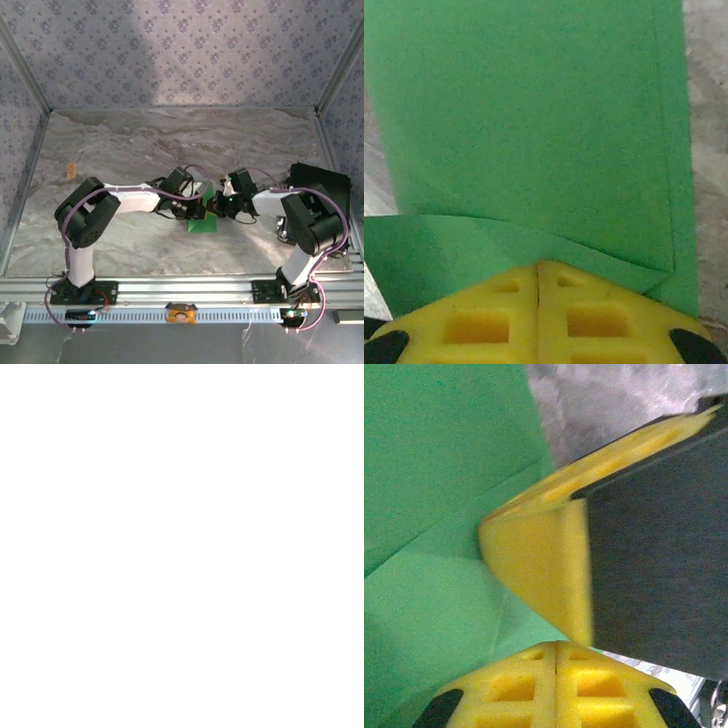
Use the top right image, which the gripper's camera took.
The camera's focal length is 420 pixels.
Input: Sideways distance, fingertips to the paper seen at (512, 58)?
Output: Left: 0.5 cm.
Input: Looking at this wrist-camera photo, should the end effector go up or down to be pointed right at the paper seen at (512, 58)?
Output: Up.
Input: How far in front of the tool tip does the paper seen at (512, 58) sit along the gripper's axis, ignoring sideways offset?
Output: 1.0 cm.
